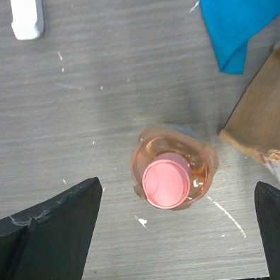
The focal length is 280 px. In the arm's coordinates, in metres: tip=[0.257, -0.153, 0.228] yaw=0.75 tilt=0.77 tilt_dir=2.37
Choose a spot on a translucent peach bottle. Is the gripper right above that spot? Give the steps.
Translucent peach bottle: pixel (195, 169)
Going straight down, the gripper lands at: (178, 181)
Gap right in the image ≈ 0.011 m
Gap up in the image ≈ 0.002 m
Image right, in the arm's axes = (cos(yaw), sin(yaw)) = (cos(0.75), sin(0.75)) = (0.732, 0.682)
Image up, in the arm's axes = (-sin(yaw), cos(yaw)) = (-0.682, 0.732)
Move = gap right · image right + gap up · image up = 0.011 · (0.732, 0.682) + 0.002 · (-0.682, 0.732) = (0.007, 0.009) m
Goal = tip + move = (0.257, -0.153) + (0.007, 0.009) = (0.264, -0.144) m
Distance to move = √(0.007² + 0.009²) = 0.011 m
Lined up (within 0.02 m)? 0.011 < 0.02, so yes
